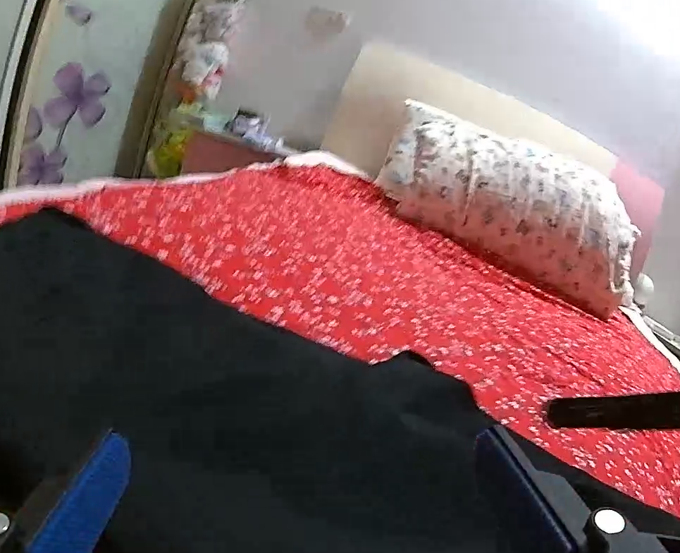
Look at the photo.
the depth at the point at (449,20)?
1.62m
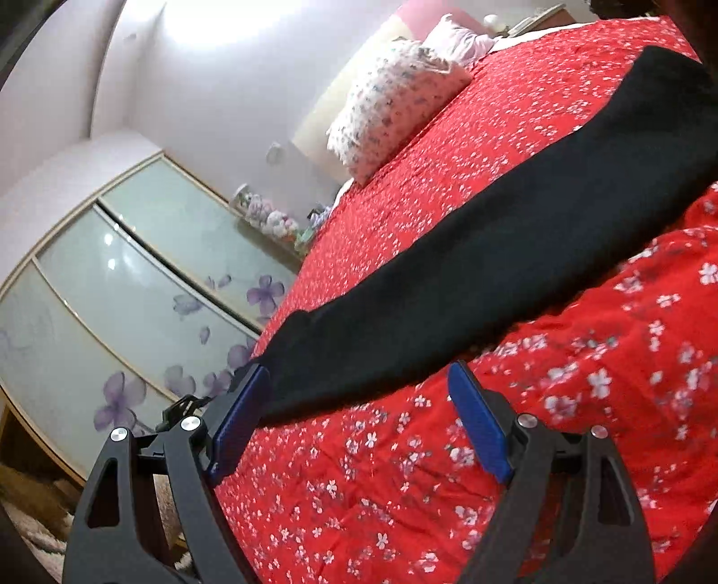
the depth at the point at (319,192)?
2.05m
